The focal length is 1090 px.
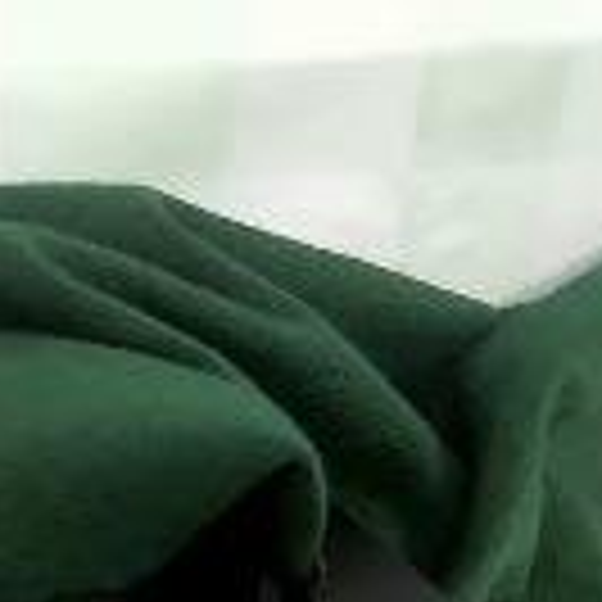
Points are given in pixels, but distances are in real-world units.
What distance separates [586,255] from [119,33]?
0.123 metres

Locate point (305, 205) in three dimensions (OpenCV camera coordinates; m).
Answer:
(0.001, -0.017, 0.198)

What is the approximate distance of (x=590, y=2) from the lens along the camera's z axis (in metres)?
0.219

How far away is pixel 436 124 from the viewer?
0.208 m

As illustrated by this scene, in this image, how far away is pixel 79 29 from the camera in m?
0.165

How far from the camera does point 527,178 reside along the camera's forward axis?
226 mm

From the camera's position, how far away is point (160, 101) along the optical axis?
6.93 inches

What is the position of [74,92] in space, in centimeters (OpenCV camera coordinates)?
(-3.4, -3.2, 16.8)

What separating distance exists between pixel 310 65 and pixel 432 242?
4.8 cm

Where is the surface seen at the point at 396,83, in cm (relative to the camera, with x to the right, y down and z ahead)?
(1.7, -3.9, 20.0)

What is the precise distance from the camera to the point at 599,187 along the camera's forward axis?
239 millimetres

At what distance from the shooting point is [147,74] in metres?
0.173

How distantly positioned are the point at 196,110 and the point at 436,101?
0.165 feet

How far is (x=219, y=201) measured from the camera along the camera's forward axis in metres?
0.189

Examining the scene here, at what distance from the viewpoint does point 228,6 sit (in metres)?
0.177

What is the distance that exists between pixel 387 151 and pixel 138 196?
0.179 feet

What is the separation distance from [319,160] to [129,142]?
0.037 m

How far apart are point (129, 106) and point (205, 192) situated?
21 millimetres
